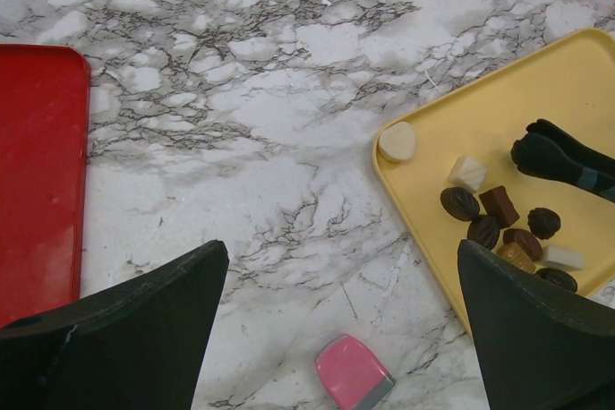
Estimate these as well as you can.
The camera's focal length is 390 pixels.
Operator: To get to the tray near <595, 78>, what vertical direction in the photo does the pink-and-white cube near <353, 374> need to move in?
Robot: Up
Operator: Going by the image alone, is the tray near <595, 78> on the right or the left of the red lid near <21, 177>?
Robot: Right
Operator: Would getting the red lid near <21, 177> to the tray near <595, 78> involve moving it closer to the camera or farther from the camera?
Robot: Farther
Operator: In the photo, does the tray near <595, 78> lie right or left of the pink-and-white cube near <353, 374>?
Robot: Right
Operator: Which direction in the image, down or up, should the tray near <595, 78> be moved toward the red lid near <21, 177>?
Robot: Down
